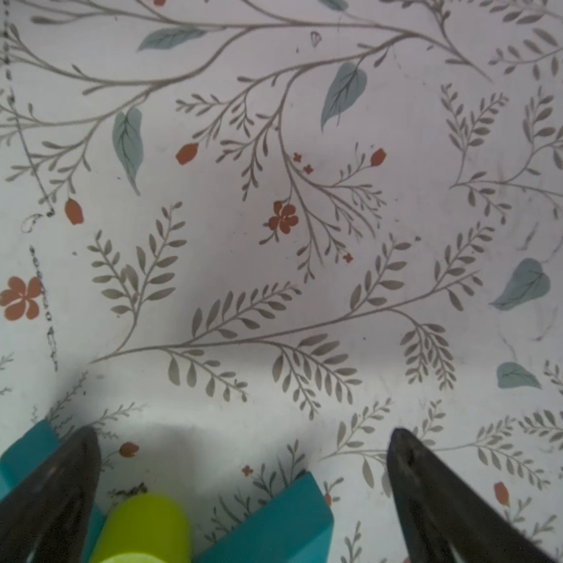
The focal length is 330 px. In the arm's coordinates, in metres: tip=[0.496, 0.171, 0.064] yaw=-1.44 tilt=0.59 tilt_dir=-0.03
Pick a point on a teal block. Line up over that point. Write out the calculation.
Teal block: pixel (285, 535)
Spot straight below the gripper: (235, 406)
Offset right in the picture ~ 0.016 m
Offset up in the picture ~ -0.036 m
Picture right, in the arm's axes = (cos(yaw), sin(yaw)) = (cos(-1.44), sin(-1.44)) = (0.130, -0.991)
Picture up, in the arm's axes = (-sin(yaw), cos(yaw)) = (0.991, 0.130)
Move = offset right * picture right + offset up * picture up = 0.016 * (0.130, -0.991) + (-0.036) * (0.991, 0.130) = (-0.034, -0.021) m
Goal = tip + move = (0.496, 0.171) + (-0.034, -0.021) = (0.462, 0.150) m
Distance to move = sqrt((-0.034)**2 + (-0.021)**2) = 0.040 m
Lined up already (within 0.02 m)? 0.040 >= 0.02, so no
